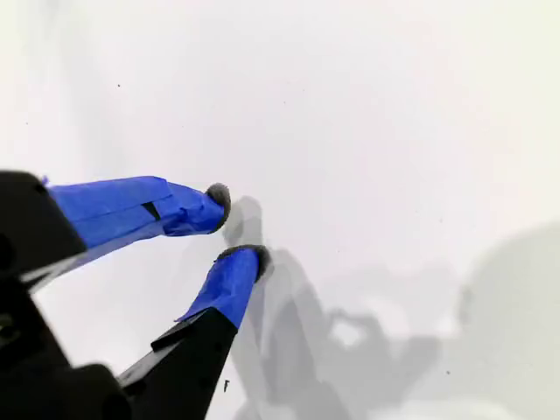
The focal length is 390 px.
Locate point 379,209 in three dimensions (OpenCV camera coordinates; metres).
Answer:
(0.031, 0.000, 0.126)

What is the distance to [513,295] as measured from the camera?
110 mm

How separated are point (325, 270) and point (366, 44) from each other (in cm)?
7.6

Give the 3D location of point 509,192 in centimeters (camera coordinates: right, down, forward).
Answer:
(6.3, -0.5, 11.0)

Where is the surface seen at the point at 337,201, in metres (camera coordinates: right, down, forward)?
(0.018, -0.003, 0.133)

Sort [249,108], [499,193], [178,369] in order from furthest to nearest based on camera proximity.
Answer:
[249,108] → [499,193] → [178,369]

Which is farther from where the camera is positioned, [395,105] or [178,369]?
[395,105]

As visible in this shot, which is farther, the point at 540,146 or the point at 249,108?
the point at 249,108

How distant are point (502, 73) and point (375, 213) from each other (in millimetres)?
52

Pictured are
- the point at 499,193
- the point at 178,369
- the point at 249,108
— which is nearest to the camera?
the point at 178,369

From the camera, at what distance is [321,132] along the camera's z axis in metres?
0.136

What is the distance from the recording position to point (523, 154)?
0.353 ft

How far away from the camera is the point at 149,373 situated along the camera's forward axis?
0.076m

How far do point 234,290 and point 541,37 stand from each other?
0.346ft

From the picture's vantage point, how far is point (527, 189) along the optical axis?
108 mm

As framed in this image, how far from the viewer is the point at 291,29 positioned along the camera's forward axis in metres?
0.143

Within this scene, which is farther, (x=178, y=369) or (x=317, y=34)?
(x=317, y=34)

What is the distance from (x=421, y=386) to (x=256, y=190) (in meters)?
0.085

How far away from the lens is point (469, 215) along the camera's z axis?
11.5 centimetres

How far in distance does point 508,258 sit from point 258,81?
0.339 feet

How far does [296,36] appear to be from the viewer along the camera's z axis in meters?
0.142

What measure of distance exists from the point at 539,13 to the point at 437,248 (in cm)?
6.8

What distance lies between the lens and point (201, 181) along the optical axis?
163 millimetres
